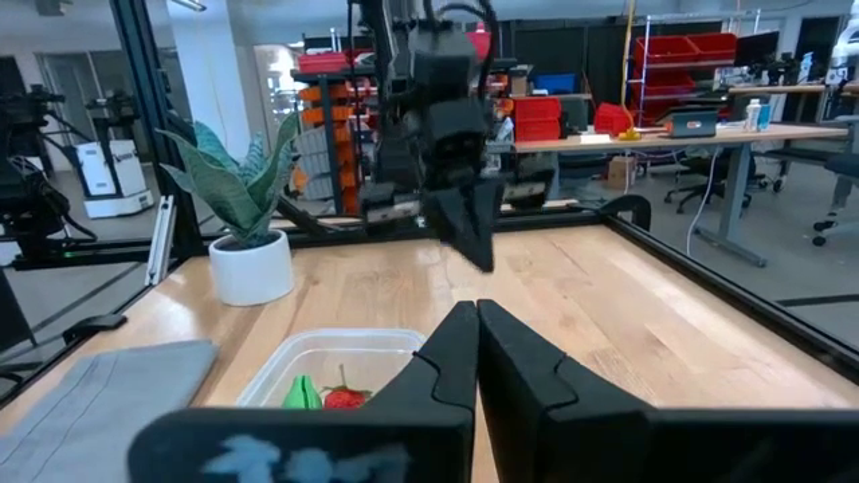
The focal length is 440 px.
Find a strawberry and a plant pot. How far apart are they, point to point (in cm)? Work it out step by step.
Strawberry: pixel (344, 397), depth ≈ 32.2 cm
Plant pot: pixel (251, 273), depth ≈ 53.4 cm
Offset in the image plane ≈ 17.5 cm
Depth offset = 53.4 - 32.2 = 21.2 cm
Total distance = √(offset in the image plane² + depth offset²) = √(17.5² + 21.2²) = 27.5 cm
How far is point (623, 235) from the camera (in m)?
0.701
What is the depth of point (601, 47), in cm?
358.0
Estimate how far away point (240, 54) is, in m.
4.395
